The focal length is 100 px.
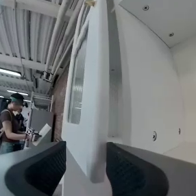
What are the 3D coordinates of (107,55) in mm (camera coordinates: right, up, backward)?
(11, 49, -115)

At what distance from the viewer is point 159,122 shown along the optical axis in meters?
0.169

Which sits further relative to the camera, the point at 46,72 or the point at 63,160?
the point at 46,72

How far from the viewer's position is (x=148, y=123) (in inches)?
6.06

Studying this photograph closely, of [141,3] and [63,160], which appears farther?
[141,3]

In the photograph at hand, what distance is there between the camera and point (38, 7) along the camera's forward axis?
0.997 meters

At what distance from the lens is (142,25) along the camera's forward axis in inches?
8.56

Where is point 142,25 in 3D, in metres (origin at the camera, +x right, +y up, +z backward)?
(0.113, 0.178, -0.217)

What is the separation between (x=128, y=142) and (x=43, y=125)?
239.8 cm

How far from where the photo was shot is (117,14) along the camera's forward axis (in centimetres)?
16.8

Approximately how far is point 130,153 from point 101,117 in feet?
0.142

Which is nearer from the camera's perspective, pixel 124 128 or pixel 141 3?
pixel 124 128

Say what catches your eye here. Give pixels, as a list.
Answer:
- cabinet door (91, 57)

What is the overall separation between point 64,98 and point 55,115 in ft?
2.522

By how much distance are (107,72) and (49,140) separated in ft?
8.159

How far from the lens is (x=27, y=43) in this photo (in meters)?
1.885

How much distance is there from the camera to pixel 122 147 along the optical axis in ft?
0.287

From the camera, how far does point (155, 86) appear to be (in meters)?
0.182
